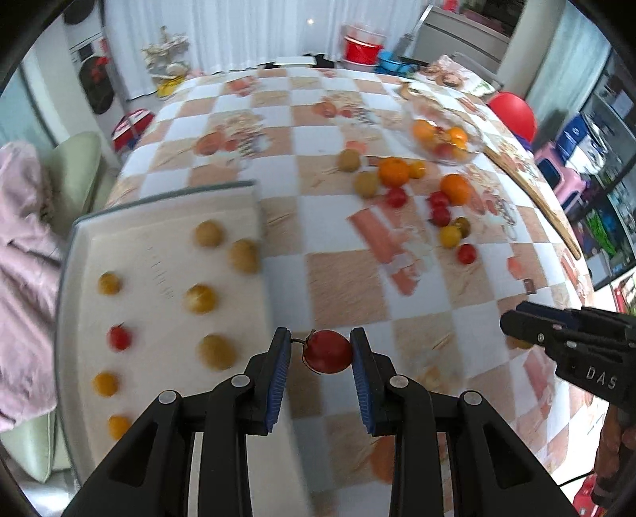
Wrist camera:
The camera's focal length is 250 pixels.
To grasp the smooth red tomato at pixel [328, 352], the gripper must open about one inch.
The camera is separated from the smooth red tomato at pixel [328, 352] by four inches.
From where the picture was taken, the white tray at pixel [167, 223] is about eight inches away.
